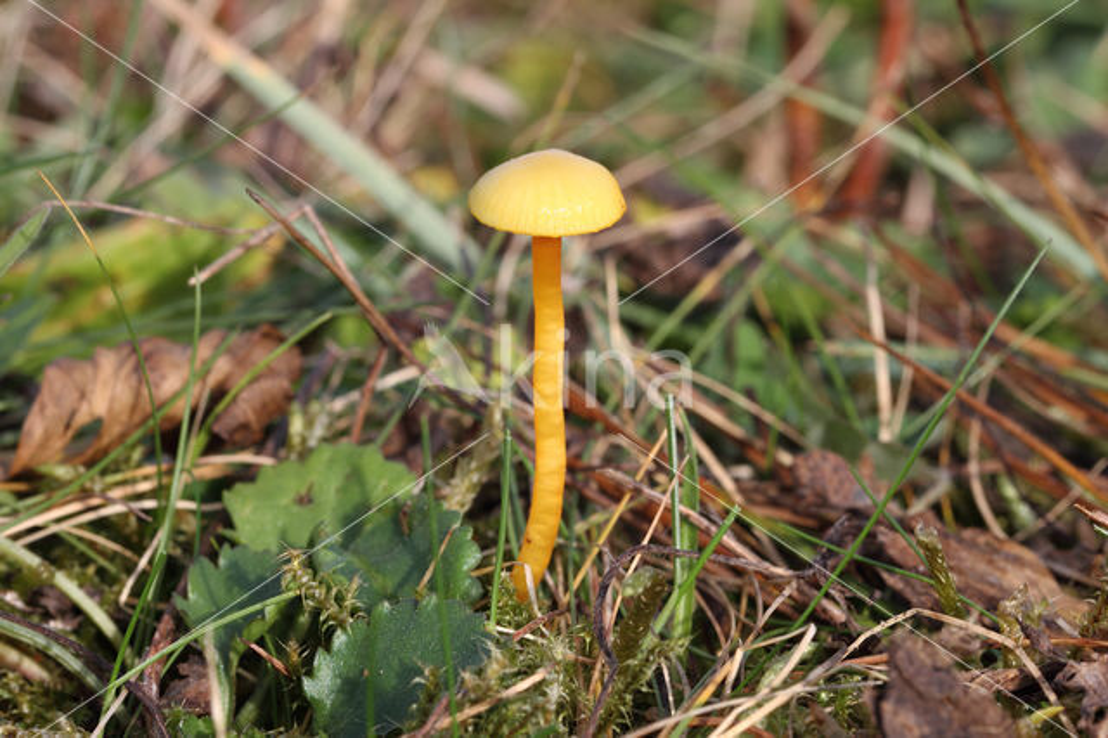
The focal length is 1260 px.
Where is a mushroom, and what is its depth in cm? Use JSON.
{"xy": [546, 219], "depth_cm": 12.7}
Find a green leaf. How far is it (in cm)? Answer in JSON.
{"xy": [315, 496], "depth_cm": 15.9}
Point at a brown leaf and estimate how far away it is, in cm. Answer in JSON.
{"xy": [977, 570], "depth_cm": 15.7}
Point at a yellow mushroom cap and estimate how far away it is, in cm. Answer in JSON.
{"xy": [547, 196], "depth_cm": 12.8}
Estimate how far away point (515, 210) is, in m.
0.127
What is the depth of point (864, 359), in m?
0.215
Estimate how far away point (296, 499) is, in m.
0.159
